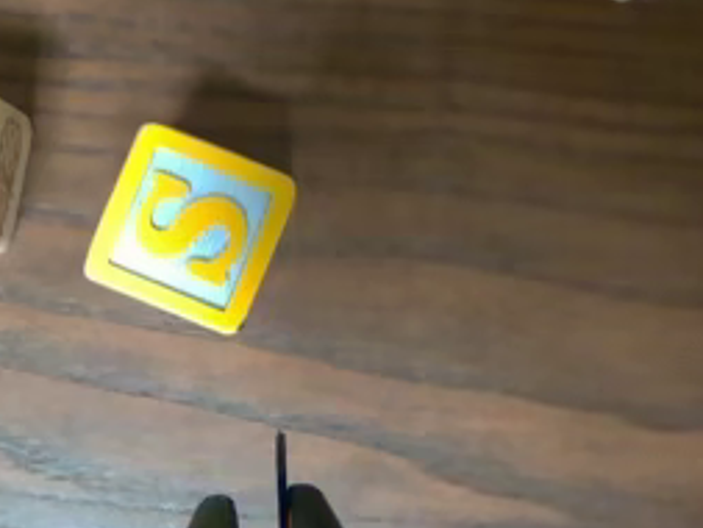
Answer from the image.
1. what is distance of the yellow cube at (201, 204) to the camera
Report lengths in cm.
Close to 16 cm.
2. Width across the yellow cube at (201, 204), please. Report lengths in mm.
Just about 30 mm.
